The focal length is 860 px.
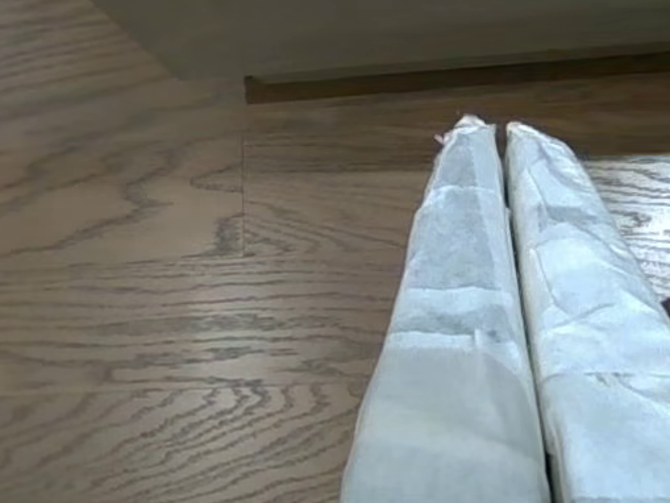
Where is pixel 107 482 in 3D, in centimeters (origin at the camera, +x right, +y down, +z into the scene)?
(-21.9, 22.5, 88.3)

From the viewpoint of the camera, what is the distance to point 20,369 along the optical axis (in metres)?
0.916

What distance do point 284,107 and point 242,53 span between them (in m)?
0.146

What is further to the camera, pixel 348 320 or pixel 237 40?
pixel 348 320

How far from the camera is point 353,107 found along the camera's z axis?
2.936 ft

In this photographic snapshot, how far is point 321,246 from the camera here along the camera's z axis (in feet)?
2.882

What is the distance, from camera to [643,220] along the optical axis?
821mm

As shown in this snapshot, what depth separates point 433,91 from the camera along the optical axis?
2.889 feet

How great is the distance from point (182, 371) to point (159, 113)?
27.3 cm

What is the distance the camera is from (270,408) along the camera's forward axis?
2.837 ft

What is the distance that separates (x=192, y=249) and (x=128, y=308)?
0.088 metres

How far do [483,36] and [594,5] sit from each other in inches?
4.11

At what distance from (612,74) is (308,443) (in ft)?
1.574

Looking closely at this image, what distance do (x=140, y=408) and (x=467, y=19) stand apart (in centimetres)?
49.9

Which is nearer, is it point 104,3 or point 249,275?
point 104,3

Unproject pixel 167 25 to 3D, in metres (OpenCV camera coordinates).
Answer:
(-0.132, -0.182, 0.696)

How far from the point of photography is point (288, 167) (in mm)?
897

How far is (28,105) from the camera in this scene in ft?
3.151

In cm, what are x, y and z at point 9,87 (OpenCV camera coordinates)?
(-35.1, -18.0, 96.8)

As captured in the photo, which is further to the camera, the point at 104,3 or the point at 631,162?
the point at 631,162

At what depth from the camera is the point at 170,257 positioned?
2.970 feet
